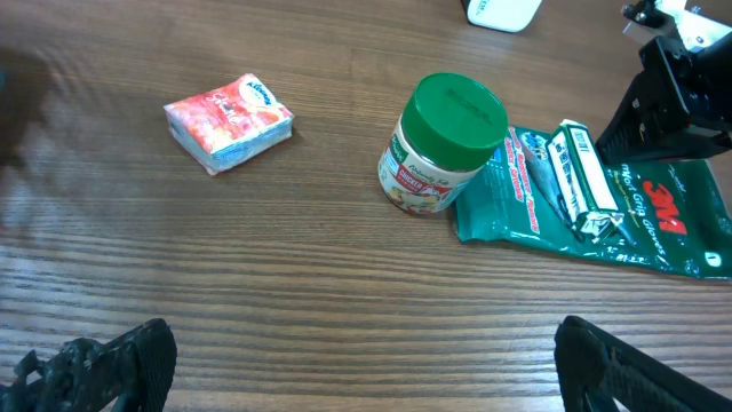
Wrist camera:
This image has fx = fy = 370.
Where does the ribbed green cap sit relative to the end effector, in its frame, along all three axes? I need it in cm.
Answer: right 5.4, then up 2.0, then forward 16.0
